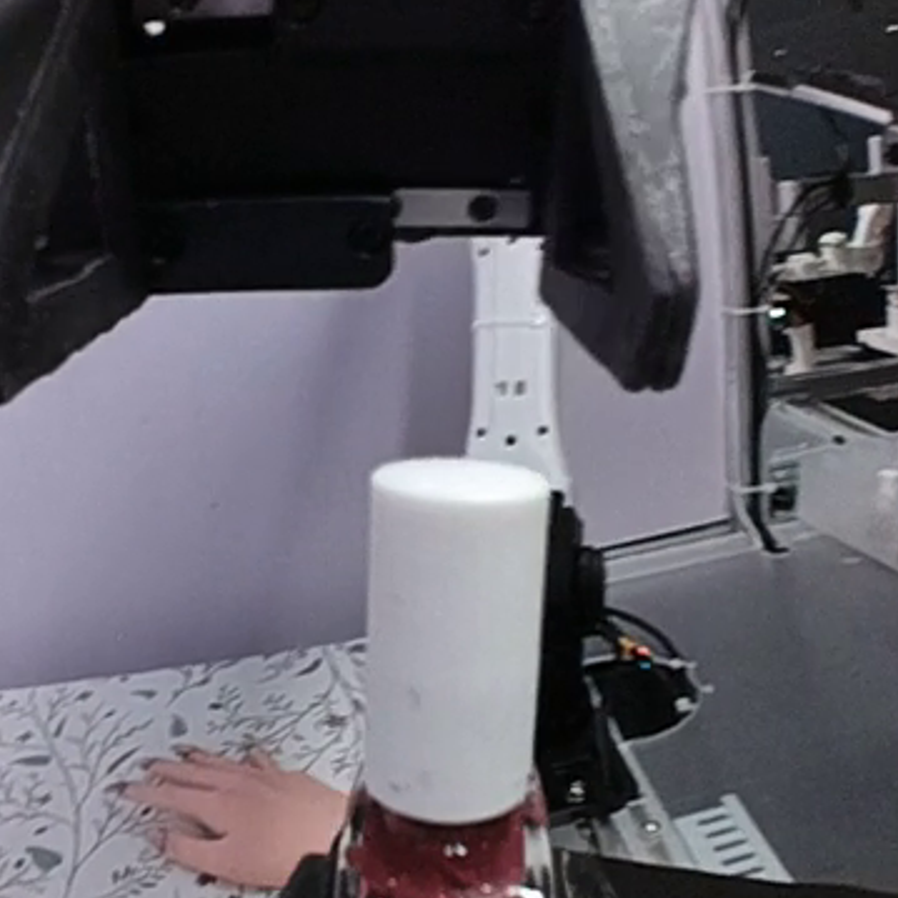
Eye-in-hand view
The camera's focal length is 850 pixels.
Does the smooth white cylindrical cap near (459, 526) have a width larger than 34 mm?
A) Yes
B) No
B)
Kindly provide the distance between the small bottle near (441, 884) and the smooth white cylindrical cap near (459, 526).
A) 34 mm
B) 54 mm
A)
